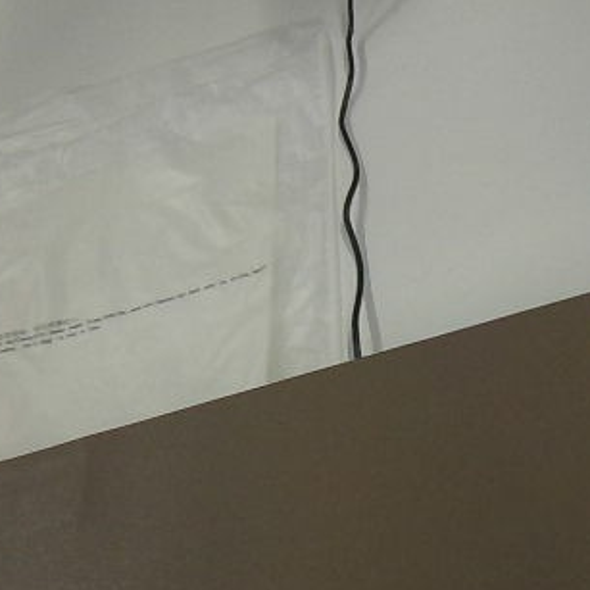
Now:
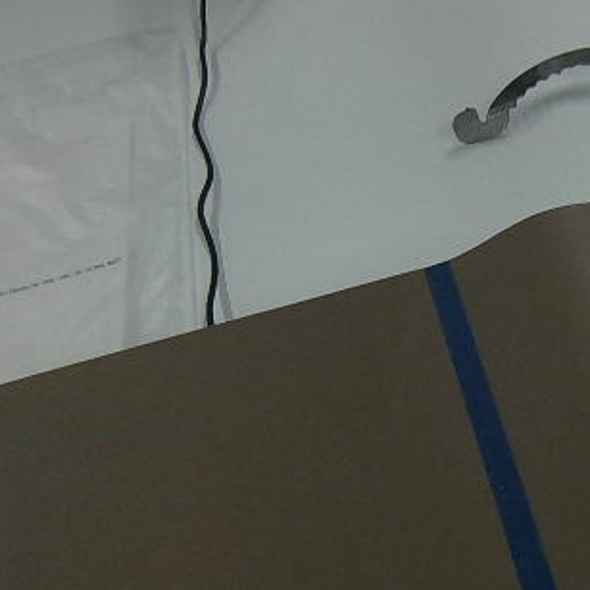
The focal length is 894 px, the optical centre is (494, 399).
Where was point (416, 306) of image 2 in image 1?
[588, 334]
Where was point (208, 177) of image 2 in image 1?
[354, 177]
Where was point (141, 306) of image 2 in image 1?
[286, 318]
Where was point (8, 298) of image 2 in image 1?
[155, 309]
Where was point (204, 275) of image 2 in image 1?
[350, 284]
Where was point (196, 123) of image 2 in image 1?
[343, 120]
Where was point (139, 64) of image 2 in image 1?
[285, 59]
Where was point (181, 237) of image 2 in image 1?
[327, 243]
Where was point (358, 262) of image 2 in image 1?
[513, 268]
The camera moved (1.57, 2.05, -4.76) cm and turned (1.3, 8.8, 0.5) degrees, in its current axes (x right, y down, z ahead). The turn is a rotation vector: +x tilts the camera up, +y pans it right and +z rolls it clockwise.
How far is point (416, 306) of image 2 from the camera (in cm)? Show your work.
Same point in image 1: (588, 334)
Lens distortion: small
Without the rotation = (588, 334) rotated by (-1.3, -8.8, -0.5) degrees = (450, 354)
Shift in y = 354 - 306 = 48 px
Pixels from centre = 354 - 399 = -45 px
Depth = (focal length · move down - pixels from centre · move ahead) / shift = (894 · 2.05 - (-45) · (-4.76)) / 48 = (1832.7 - 214.2) / 48 = 1618.5 / 48 = 33.7 cm
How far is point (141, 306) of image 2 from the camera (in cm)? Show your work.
Same point in image 1: (286, 318)
Lens distortion: small
Without the rotation = (286, 318) rotated by (-1.3, -8.8, -0.5) degrees = (135, 337)
Shift in y = 337 - 306 = 31 px
Pixels from centre = 337 - 399 = -62 px
Depth = (focal length · move down - pixels from centre · move ahead) / shift = (894 · 2.05 - (-62) · (-4.76)) / 31 = (1832.7 - 295.12) / 31 = 1537.58 / 31 = 49.6 cm
